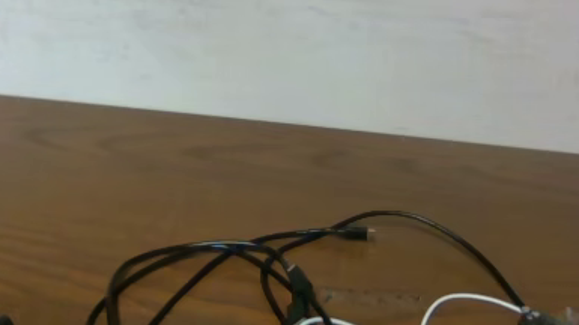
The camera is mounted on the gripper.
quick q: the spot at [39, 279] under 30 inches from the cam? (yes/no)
yes

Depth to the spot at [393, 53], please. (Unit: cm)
56.8 centimeters

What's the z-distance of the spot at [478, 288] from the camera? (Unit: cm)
37.3 centimeters

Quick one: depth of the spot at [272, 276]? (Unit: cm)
36.6 centimeters

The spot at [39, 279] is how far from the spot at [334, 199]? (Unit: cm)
26.4 centimeters

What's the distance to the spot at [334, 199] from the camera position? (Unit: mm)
469 millimeters

